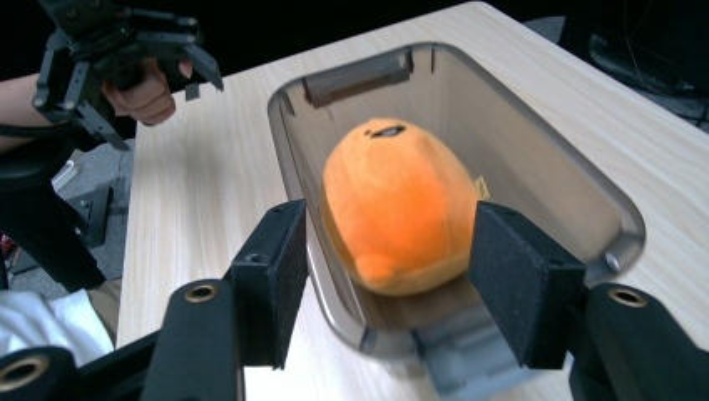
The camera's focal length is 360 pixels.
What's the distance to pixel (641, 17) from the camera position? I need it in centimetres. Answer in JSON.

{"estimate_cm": 129.8}

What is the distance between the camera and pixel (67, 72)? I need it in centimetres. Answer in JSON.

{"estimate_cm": 28.9}

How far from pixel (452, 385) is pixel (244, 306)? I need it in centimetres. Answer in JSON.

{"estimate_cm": 12.0}

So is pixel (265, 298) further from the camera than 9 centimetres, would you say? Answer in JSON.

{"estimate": false}

